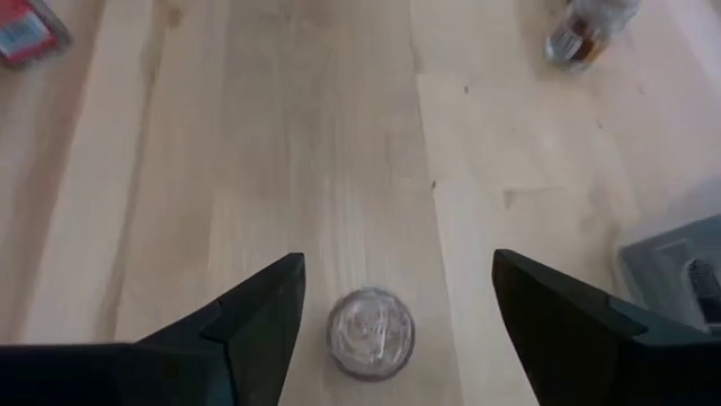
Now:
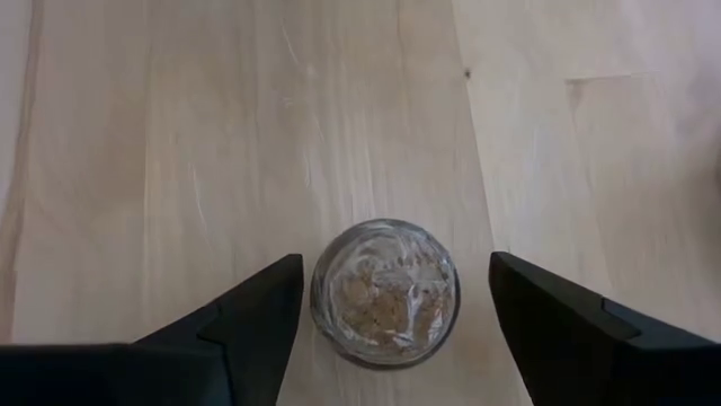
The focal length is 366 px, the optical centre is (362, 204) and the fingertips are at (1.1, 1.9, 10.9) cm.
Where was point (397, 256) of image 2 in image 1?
[377, 311]
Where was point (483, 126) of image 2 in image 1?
[444, 222]
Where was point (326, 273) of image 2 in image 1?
[335, 321]
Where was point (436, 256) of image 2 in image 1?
[400, 312]
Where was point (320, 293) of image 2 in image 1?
[331, 333]
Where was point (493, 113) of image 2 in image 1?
[451, 212]
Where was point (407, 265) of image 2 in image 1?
[382, 316]
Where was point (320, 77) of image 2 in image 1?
[333, 185]
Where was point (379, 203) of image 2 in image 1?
[369, 277]
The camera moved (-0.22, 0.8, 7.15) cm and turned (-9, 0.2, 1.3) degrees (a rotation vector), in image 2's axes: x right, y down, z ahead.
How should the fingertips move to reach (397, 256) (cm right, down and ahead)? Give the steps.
Same point in image 1: (377, 311)
Lens distortion: small
Corrected for the turn = (377, 311) rotated by (9, -0.2, -1.3) degrees = (377, 251)
Shift in x = 377 − 397 = -20 px
Pixels from centre = 377 − 362 = 15 px
Depth = (focal length × move right − pixels from centre × move ahead) / shift = (366 × (-0.22) − 15 × 7.15) / (-20) = (-80.52 − 107.25) / (-20) = -187.77 / (-20) = 9.4 cm
Right of the camera = (x − centre x) × depth / focal length = (397 − 362) × 9.4 / 366 = 0.9 cm
Down from the camera = (y − centre y) × depth / focal length = (256 − 204) × 9.4 / 366 = 1.3 cm
Offset = (right, down, depth) − fingertips = (0.9, 1.3, 9.4) − (1.1, 1.9, 10.9) = (-0.2, -0.6, -1.5) cm
Between the fingers? yes
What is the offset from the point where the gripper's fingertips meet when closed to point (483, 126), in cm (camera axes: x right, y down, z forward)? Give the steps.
Same point in image 1: (444, 222)
Lens distortion: small
Corrected for the turn = (444, 222) rotated by (9, -0.2, -1.3) degrees = (443, 162)
Shift in x = 443 − 483 = -40 px
Pixels from centre = 443 − 362 = 81 px
Depth = (focal length × move right − pixels from centre × move ahead) / shift = (366 × (-0.22) − 81 × 7.15) / (-40) = (-80.52 − 579.15) / (-40) = -659.67 / (-40) = 16.5 cm
Right of the camera = (x − centre x) × depth / focal length = (483 − 362) × 16.5 / 366 = 5.5 cm
Down from the camera = (y − centre y) × depth / focal length = (126 − 204) × 16.5 / 366 = -3.5 cm
Offset = (right, down, depth) − fingertips = (5.5, -3.5, 16.5) − (1.1, 1.9, 10.9) = (4.4, -5.4, 5.6) cm
Between the fingers? no
